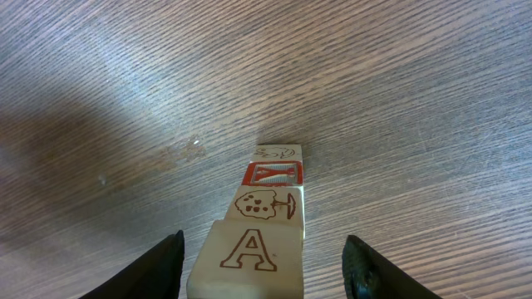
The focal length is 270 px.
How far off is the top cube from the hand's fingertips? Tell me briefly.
Looks like 3.1in.
